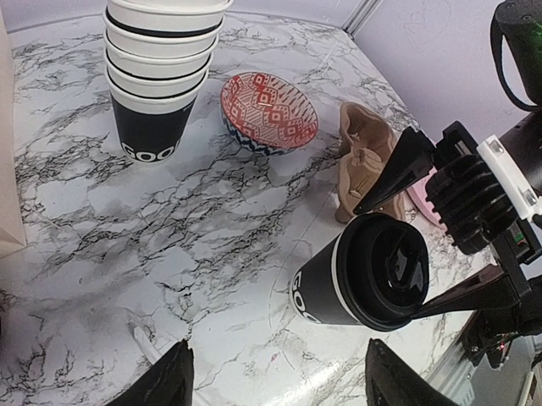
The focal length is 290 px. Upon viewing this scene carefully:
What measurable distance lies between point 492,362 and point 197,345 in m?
0.51

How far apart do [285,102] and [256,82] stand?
0.05m

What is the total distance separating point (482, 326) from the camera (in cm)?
37.3

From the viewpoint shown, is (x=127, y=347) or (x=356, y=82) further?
(x=356, y=82)

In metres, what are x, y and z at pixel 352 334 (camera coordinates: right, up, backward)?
(0.084, -0.139, -0.288)

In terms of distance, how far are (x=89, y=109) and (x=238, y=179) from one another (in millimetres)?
202

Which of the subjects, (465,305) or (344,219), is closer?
(465,305)

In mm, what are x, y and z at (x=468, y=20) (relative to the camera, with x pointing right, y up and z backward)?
(430, 421, -443)

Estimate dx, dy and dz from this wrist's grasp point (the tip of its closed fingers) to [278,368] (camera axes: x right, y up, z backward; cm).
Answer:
(0.1, -9.8, -15.0)

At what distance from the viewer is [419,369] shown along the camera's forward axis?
0.989 ft

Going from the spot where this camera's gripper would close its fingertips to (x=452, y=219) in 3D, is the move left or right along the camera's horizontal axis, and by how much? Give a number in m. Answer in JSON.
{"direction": "right", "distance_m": 0.108}

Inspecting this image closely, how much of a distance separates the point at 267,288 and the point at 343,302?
10.8cm

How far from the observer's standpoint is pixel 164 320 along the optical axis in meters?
0.22

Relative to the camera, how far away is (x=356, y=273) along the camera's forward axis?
0.18m

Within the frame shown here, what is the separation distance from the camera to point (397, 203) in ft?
1.13

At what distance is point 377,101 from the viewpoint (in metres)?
0.53

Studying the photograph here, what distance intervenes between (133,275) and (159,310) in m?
0.04

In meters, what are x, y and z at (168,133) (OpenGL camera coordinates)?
(-0.096, 0.067, -0.234)

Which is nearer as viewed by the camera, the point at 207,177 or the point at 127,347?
the point at 127,347

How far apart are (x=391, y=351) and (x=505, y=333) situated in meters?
0.47

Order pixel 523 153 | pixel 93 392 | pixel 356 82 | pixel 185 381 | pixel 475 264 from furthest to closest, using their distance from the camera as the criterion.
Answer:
1. pixel 356 82
2. pixel 475 264
3. pixel 93 392
4. pixel 523 153
5. pixel 185 381

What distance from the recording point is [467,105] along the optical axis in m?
0.52

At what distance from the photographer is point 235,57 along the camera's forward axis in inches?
16.21

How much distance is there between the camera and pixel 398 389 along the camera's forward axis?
0.202 ft

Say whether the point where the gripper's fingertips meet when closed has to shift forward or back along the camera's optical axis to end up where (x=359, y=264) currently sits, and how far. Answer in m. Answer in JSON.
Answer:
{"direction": "forward", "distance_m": 0.088}

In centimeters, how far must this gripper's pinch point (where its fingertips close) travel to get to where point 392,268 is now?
12.1

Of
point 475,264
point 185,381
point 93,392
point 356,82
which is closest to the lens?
point 185,381
